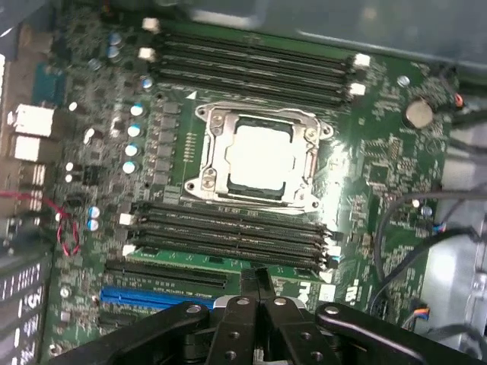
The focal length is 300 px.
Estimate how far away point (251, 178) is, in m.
0.219
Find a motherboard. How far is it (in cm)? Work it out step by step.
Pixel: (225, 150)
Edges: (53, 182), (442, 166)
Size in the image = sqrt((442 - 53)^2 + (182 - 166)^2) = 389 px
True size: about 29.6 cm
Distance = focal length * true size / size in the image = 300 * 29.6 / 389 = 22.8 cm
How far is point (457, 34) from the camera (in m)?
0.185
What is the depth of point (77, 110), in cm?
21.9
